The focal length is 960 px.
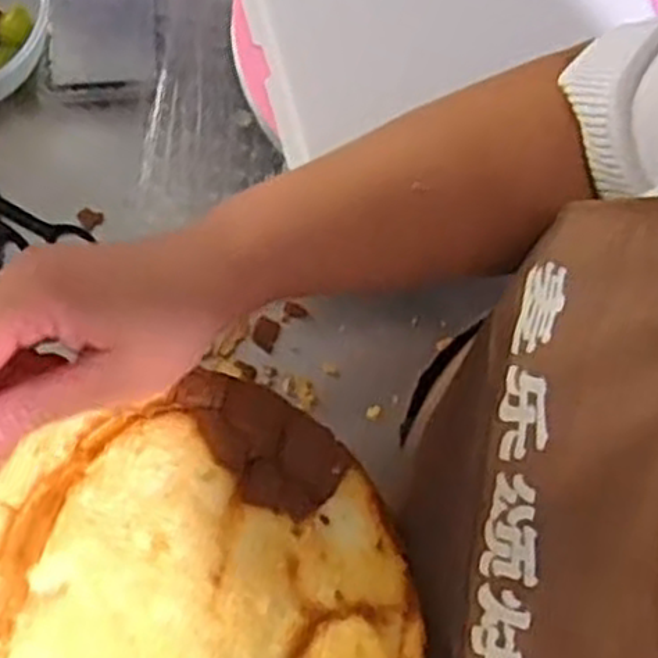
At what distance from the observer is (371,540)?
0.43m

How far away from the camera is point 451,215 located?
42.7cm

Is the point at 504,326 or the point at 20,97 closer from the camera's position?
the point at 504,326

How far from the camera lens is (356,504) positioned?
0.44m

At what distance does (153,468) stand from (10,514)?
2.42 inches

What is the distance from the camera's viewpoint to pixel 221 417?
1.420ft

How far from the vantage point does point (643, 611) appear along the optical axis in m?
0.32

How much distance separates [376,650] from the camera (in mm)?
413

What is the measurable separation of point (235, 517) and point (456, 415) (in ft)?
0.35

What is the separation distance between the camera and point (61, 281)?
368 mm

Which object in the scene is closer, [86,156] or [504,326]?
[504,326]

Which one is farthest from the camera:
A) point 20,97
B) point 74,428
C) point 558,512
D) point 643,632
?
point 20,97

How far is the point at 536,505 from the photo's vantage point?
0.37 meters

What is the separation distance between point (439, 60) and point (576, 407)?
0.34 metres

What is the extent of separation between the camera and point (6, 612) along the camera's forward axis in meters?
0.37

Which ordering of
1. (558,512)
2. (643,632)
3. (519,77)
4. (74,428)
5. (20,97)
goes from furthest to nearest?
1. (20,97)
2. (519,77)
3. (74,428)
4. (558,512)
5. (643,632)

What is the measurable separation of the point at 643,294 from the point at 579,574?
9.9 cm

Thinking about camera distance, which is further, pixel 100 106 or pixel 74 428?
pixel 100 106

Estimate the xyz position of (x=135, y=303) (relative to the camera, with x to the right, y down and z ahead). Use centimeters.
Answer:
(-7.7, -1.0, 38.0)

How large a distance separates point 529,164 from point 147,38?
408 millimetres

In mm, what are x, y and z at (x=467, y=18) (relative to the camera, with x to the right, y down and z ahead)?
(93, -207, 628)

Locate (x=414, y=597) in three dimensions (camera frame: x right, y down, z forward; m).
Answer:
(0.036, 0.112, 0.430)

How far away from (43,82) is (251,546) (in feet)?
1.48
